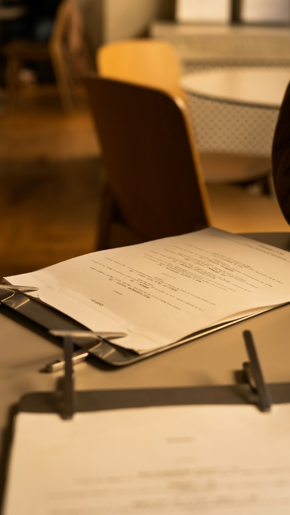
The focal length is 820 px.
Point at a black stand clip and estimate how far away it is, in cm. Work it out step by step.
Pixel: (256, 374)
Opposite edges: (244, 331), (266, 411)
Apparent span = sqrt((266 - 244)^2 + (411 - 331)^2) = 83 px
True span: about 6.8 cm
Distance from the camera = focal length * true span / apparent span = 820 * 6.8 / 83 = 67.2 cm
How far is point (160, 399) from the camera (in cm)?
67.2
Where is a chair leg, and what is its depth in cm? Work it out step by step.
Pixel: (12, 80)
Opposite edges: (10, 110), (13, 55)
Apparent span = sqrt((13 - 10)^2 + (110 - 55)^2) = 55 px
True span: about 31.9 cm
Distance from the camera = focal length * true span / apparent span = 820 * 31.9 / 55 = 475.6 cm
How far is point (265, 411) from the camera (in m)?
0.66
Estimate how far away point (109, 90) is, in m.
1.53
